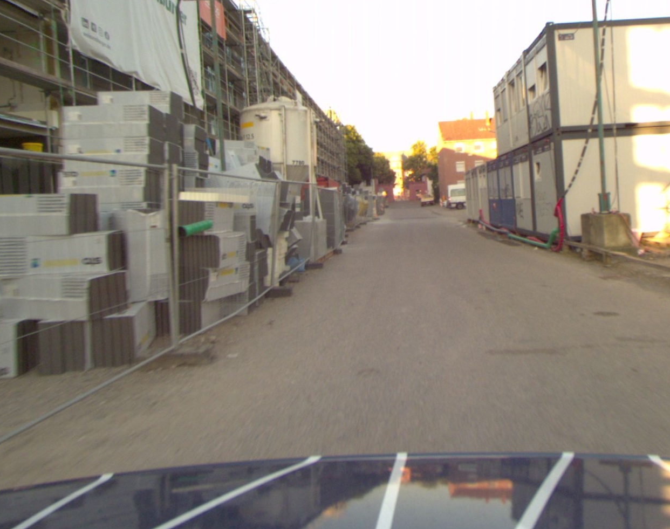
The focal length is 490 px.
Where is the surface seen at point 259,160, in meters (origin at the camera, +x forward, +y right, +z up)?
(12.91, -1.85, 2.73)

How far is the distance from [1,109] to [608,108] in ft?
53.2

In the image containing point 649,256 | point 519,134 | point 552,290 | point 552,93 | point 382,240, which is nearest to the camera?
point 552,290

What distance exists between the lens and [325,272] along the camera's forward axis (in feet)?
40.0

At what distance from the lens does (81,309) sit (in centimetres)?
499

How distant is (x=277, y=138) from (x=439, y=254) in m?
6.20

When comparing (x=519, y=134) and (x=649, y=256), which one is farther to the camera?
(x=519, y=134)

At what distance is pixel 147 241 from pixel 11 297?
1.27 meters

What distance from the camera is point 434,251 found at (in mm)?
15380

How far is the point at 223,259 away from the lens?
6.36 metres

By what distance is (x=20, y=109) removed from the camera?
571 inches

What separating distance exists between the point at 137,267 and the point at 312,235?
20.8ft

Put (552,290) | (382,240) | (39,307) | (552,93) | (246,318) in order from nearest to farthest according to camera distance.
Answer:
1. (39,307)
2. (246,318)
3. (552,290)
4. (552,93)
5. (382,240)

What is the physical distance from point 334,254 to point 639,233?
8562mm

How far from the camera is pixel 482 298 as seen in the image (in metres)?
7.96

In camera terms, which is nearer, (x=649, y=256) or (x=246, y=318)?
(x=246, y=318)

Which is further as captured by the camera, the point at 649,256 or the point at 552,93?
the point at 552,93

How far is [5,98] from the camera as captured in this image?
14.5 meters

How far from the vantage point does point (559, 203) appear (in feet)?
37.6

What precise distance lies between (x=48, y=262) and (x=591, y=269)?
9473mm

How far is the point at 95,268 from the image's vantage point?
4.81m

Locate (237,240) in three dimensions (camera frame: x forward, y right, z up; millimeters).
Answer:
(7339, -1326, 366)

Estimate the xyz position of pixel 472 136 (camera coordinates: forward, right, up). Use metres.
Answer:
(68.46, 20.51, 18.72)
